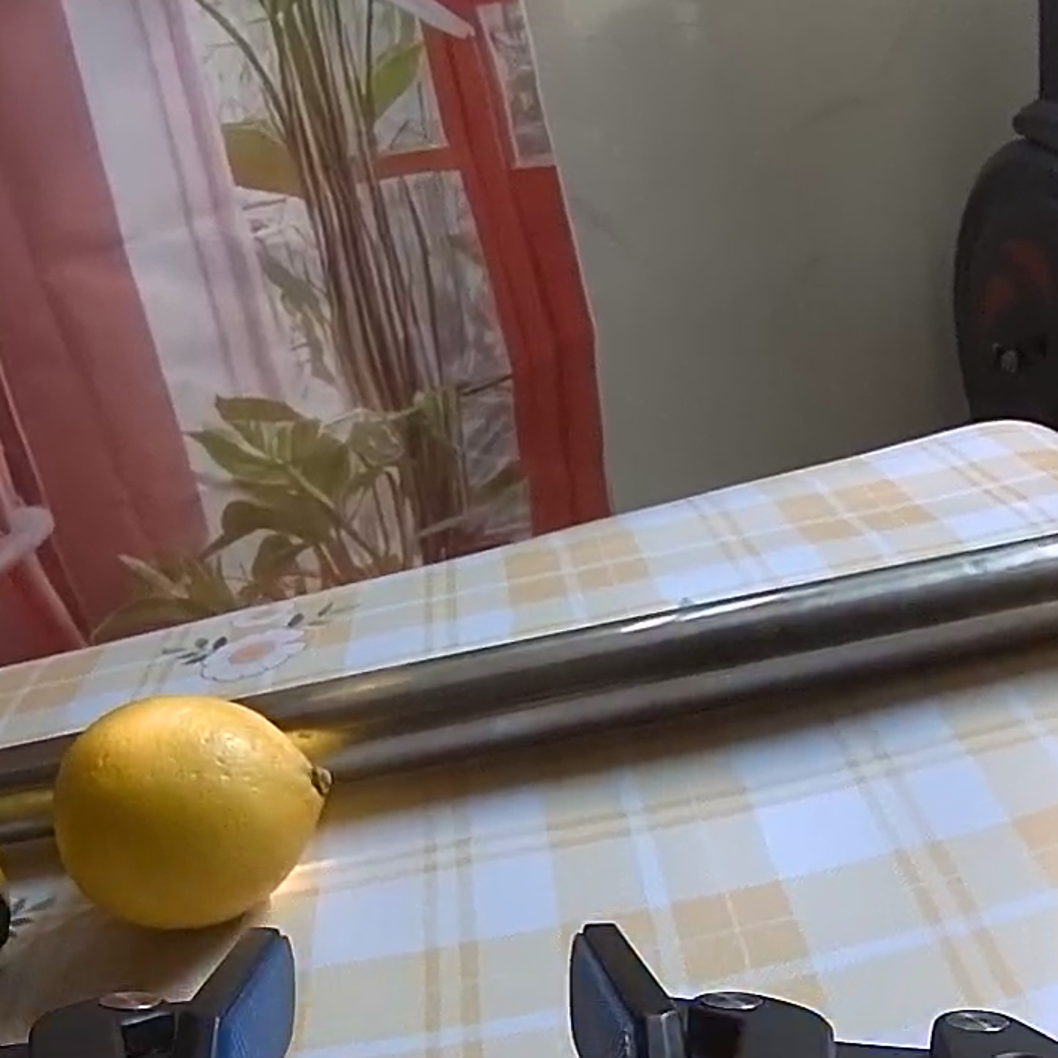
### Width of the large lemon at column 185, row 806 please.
5.9 centimeters

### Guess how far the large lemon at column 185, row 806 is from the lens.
24.0 centimeters

